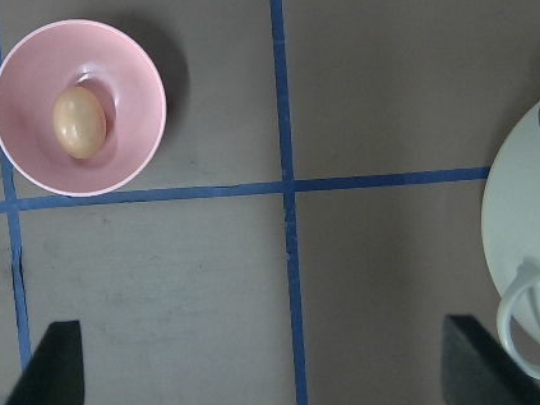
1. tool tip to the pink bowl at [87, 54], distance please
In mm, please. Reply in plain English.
Straight-line range from the fingertips to the pink bowl at [87, 54]: 363 mm.
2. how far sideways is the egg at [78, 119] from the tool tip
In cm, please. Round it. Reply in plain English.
The side-to-side move that centers the gripper on the egg at [78, 119] is 12 cm left.
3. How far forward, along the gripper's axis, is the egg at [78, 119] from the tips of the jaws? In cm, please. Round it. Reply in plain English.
The fingertips would come level with the egg at [78, 119] after a forward move of 32 cm.
